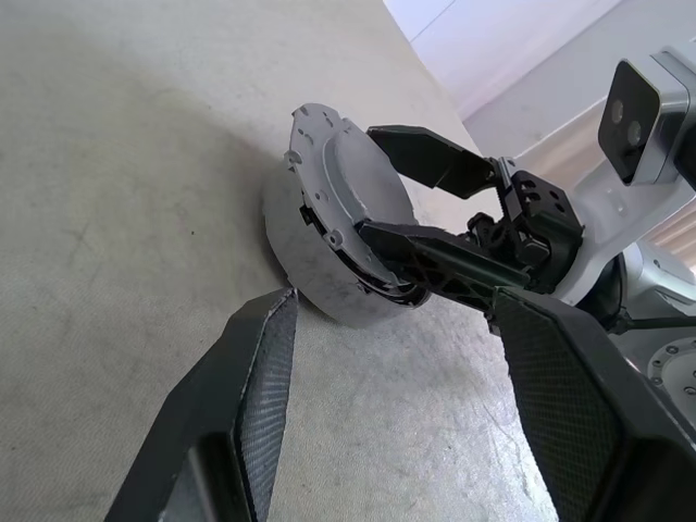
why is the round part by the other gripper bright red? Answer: it isn't red, the round part is grey.
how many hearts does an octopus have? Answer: an octopus has three hearts.
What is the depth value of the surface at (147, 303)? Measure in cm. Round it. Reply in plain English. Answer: 13 centimetres, roughly.
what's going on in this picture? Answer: a robot arm with a black two-fingered gripper is at a round grey part on a pale surface, seen from between another gripper's dark fingers.
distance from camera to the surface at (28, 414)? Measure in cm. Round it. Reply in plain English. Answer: Roughly 10 centimetres.
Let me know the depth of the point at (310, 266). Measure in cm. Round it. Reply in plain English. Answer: Roughly 17 centimetres.
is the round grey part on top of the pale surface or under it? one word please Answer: on
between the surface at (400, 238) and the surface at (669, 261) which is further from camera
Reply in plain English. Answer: That's the surface at (669, 261).
